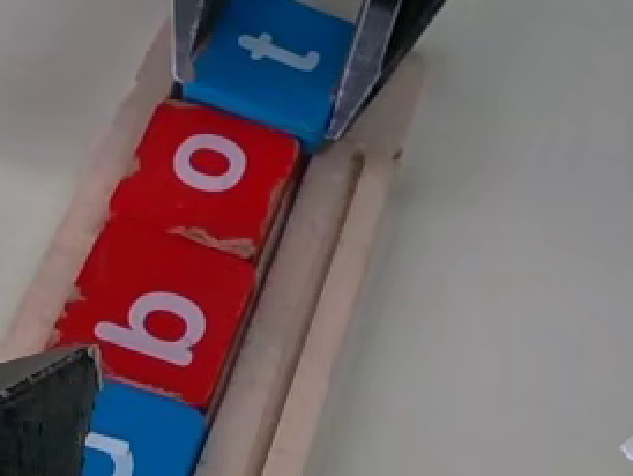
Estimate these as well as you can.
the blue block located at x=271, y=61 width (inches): 1.1
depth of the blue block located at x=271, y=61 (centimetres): 19.3
